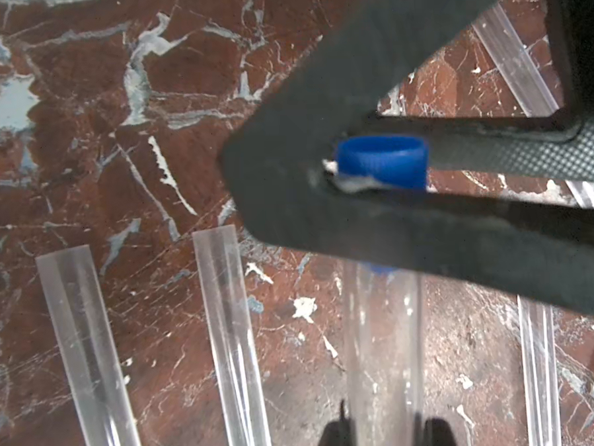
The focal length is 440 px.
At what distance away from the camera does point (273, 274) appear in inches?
7.37

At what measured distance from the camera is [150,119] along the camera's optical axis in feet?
0.598

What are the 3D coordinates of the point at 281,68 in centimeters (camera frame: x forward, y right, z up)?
(18.8, -0.5, 6.0)

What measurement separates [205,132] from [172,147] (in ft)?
0.044

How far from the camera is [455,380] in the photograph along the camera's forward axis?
197 millimetres

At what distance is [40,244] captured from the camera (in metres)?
0.179

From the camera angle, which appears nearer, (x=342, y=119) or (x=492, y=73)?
(x=342, y=119)

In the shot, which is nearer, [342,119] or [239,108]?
[342,119]

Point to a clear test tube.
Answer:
(386,347)

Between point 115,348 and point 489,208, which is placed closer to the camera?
point 489,208

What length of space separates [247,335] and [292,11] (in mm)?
126

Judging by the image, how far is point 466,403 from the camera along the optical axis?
0.198 meters

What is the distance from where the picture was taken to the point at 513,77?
198 mm

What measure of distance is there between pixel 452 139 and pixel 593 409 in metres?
0.192

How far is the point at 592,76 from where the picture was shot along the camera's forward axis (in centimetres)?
8.1

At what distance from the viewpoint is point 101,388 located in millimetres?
177

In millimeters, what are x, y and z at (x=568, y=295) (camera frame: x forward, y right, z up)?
(51, 34, -9)
